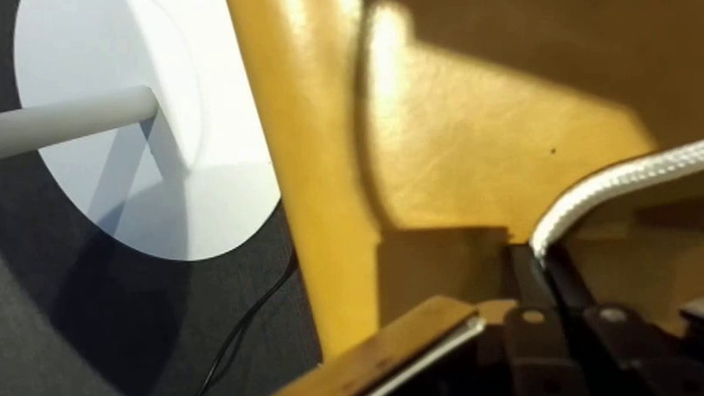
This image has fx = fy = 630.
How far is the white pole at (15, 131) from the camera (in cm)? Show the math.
Actual size ≈ 5.7 cm
Edges: (10, 110), (20, 153)
Apparent size = √((20 - 10)² + (153 - 110)²) = 44 px
Distance = focal length · actual size / apparent size = 630 · 5.7 / 44 = 81.6 cm
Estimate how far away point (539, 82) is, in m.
0.153
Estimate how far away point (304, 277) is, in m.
0.194
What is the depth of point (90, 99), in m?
0.977
